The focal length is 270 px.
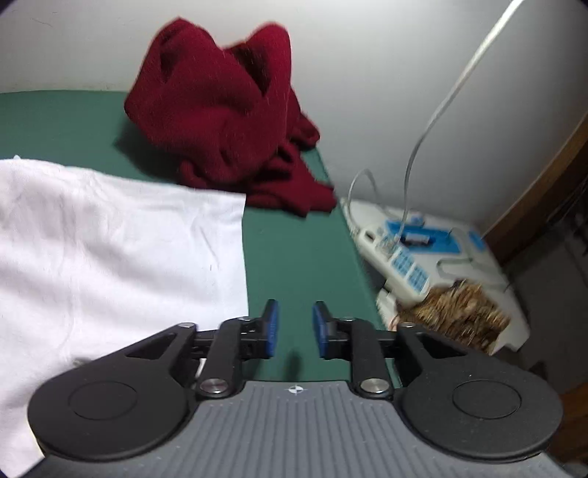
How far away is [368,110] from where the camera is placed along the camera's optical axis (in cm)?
42.3

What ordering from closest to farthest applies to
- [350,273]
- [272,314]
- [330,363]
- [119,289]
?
1. [272,314]
2. [119,289]
3. [330,363]
4. [350,273]

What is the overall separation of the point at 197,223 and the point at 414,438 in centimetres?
21.5

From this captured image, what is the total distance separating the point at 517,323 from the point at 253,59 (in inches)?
33.81

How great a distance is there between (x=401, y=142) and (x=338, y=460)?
0.550 metres

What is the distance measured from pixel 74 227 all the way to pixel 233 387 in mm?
210

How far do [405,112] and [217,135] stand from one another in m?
0.383

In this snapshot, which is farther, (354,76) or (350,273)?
(354,76)

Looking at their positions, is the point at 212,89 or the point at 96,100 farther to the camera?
the point at 96,100

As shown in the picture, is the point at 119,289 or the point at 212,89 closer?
the point at 119,289

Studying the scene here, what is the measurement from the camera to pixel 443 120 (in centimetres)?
45.8

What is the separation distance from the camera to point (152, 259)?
0.176 metres

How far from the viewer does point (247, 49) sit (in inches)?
8.41

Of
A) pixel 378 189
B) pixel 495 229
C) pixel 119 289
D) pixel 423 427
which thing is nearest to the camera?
pixel 423 427

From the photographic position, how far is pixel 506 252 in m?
0.890

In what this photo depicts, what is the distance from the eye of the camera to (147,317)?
0.486 feet

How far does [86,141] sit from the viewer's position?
0.239 metres

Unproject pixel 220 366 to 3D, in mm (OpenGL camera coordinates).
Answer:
(-20, -33, -62)

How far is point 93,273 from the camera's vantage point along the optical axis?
15.2cm

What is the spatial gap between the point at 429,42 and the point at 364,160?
274 millimetres

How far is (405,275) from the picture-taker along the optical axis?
0.419 m

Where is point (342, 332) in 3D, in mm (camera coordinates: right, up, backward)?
(16, -34, -93)

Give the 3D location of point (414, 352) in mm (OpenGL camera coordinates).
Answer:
(34, -33, -67)
